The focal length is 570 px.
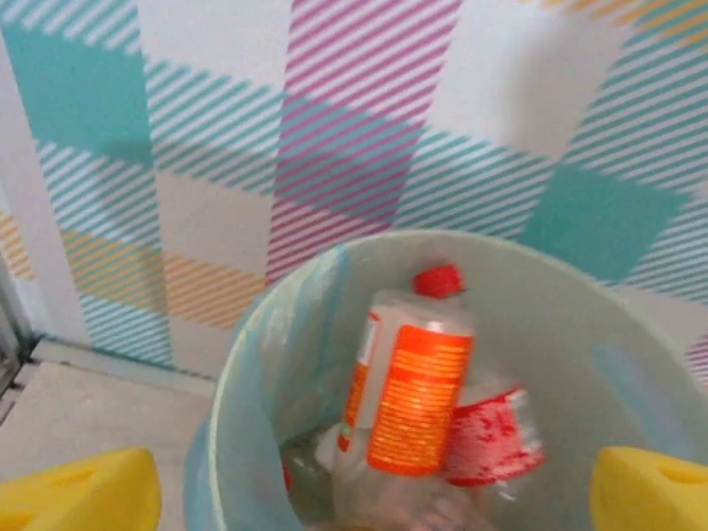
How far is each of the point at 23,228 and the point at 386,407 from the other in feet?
1.202

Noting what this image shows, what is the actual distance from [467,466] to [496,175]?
0.180 metres

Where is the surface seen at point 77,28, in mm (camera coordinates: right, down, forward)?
(-163, -141, 337)

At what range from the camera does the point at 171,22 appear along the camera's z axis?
0.324 m

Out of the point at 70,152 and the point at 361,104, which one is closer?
the point at 361,104

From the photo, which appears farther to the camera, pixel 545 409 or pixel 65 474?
pixel 545 409

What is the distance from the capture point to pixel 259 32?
32.0 cm

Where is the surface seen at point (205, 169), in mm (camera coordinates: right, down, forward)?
(-103, -67, 399)

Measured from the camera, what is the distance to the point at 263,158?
1.261 ft

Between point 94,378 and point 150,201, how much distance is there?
23.2cm

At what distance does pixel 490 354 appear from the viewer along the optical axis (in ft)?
1.381

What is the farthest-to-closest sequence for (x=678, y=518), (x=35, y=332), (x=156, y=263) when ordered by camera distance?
(x=35, y=332)
(x=156, y=263)
(x=678, y=518)

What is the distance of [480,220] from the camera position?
0.391 m

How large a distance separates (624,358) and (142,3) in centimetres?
36.2

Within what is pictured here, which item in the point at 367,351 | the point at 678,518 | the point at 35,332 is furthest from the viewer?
the point at 35,332

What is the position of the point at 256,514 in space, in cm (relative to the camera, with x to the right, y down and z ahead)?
(-4.4, 11.4, 25.9)

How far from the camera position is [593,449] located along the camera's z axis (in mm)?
385

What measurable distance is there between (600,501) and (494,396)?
23.7cm

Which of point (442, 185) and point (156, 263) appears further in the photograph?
point (156, 263)

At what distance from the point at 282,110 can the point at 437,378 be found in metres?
0.190

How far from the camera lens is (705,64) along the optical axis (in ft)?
0.950

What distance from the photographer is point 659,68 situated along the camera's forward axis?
29.6cm

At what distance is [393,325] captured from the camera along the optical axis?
0.285 metres
